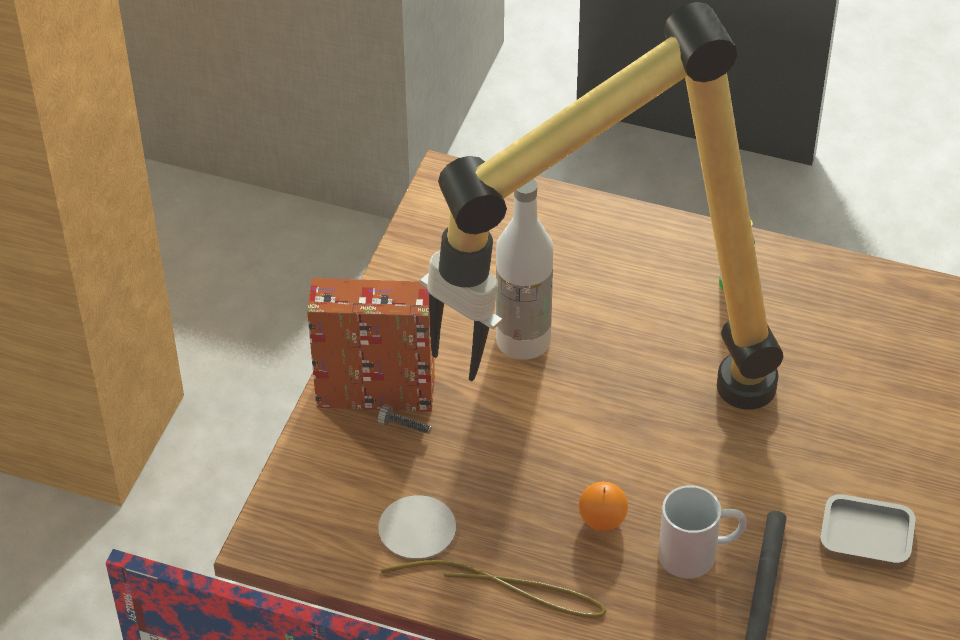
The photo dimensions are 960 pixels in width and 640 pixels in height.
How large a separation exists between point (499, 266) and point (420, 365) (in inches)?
6.63

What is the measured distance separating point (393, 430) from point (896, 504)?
668 mm

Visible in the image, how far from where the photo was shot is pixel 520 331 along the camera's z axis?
2988mm

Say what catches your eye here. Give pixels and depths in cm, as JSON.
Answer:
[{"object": "coaster", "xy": [417, 527], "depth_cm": 283.9}, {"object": "bolt", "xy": [398, 419], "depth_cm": 293.9}]

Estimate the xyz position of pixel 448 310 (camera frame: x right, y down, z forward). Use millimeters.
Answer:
(-44, -13, 3092)

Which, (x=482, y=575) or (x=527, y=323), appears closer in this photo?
(x=482, y=575)

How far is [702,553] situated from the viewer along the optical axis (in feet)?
9.033

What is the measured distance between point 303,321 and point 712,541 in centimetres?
153.9

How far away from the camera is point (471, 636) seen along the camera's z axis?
8.966 feet

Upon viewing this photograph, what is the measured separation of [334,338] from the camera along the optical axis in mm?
2867

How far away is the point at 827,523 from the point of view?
2.825 meters

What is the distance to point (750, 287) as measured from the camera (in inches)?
110.18

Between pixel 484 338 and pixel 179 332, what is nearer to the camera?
pixel 484 338

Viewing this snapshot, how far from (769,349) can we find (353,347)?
1.788 feet

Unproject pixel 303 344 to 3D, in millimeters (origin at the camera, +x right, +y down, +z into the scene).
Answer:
(-328, 45, 4092)

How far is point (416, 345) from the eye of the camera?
286.9cm

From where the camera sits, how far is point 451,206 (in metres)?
2.524

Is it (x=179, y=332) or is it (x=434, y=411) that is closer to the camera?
(x=434, y=411)
